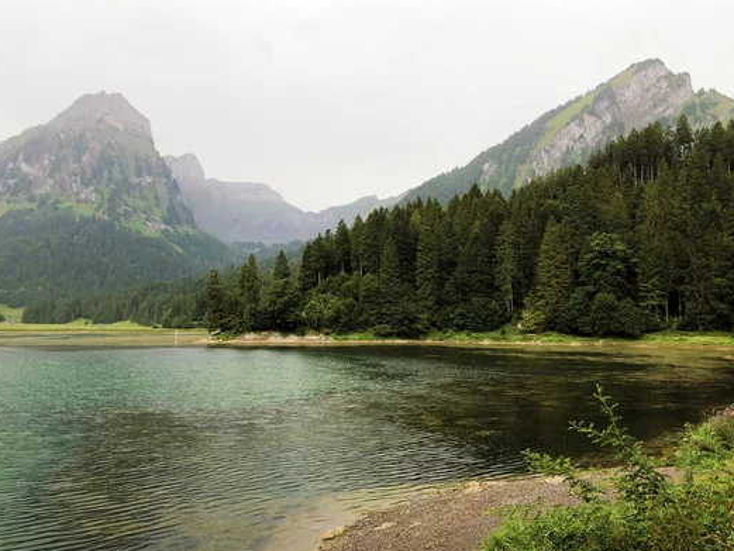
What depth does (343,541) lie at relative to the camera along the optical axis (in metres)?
16.0

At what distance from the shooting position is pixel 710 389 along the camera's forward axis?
47.3 m

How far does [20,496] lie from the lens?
21027 mm

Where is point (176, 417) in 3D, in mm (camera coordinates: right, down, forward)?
(-14532, 10976, 38780)

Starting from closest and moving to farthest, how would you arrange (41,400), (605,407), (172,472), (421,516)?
(605,407) → (421,516) → (172,472) → (41,400)

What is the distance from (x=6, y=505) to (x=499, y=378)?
49425 millimetres

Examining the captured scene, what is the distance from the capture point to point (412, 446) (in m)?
29.8

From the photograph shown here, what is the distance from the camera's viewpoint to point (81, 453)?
28.2 metres

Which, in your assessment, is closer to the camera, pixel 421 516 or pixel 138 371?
pixel 421 516

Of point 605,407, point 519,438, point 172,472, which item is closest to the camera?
point 605,407

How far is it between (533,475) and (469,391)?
2692 centimetres

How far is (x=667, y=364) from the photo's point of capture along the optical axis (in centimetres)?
7108

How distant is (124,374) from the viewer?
224ft

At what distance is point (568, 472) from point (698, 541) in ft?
12.4

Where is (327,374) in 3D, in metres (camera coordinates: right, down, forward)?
(-5.21, 13.24, 67.28)

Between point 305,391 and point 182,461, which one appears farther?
point 305,391

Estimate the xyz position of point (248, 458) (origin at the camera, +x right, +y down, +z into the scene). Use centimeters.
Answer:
(-637, 994, 2725)

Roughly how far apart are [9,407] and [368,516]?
37945 millimetres

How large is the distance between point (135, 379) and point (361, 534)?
5402cm

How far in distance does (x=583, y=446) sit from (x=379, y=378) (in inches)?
1388

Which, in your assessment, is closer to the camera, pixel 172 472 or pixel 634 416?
pixel 172 472

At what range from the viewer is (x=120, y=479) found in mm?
23420

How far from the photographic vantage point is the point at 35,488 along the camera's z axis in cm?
2213
